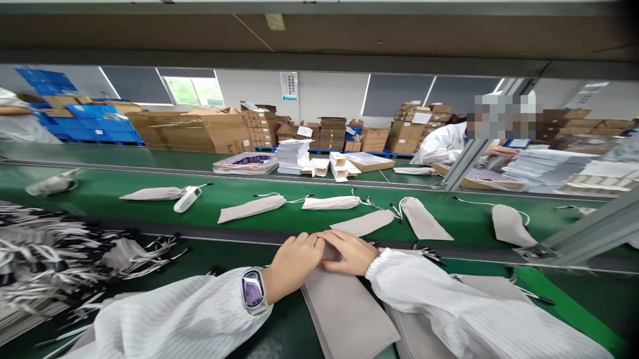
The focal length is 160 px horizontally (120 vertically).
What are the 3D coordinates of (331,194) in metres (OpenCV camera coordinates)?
(0.027, 0.064, 0.559)

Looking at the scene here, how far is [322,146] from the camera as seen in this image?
3269mm

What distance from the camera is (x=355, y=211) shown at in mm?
489

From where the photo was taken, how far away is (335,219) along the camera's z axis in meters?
0.45

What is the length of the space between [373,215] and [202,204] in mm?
532

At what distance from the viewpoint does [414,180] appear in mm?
786

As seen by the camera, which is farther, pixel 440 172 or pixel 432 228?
pixel 440 172

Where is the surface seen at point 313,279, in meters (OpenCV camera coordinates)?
(-0.018, 0.216, 0.255)

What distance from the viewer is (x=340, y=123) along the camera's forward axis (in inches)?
116.08

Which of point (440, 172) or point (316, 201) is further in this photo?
point (440, 172)

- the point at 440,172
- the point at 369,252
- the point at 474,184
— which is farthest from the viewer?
the point at 440,172

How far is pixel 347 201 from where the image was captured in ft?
1.52

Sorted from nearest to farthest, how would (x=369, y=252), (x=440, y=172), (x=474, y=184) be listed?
(x=369, y=252) → (x=474, y=184) → (x=440, y=172)

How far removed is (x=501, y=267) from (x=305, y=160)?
721mm

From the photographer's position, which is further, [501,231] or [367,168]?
[367,168]

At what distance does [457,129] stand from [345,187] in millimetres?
841

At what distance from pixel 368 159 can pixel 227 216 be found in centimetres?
69.8

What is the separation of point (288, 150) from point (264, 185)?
0.21 m

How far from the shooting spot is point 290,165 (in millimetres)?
686

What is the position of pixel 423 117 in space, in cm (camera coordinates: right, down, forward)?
(178.0, -150.0, 277.7)

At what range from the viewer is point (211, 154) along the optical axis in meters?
1.07

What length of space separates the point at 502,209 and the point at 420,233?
12.31 inches

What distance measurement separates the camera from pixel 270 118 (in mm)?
3178
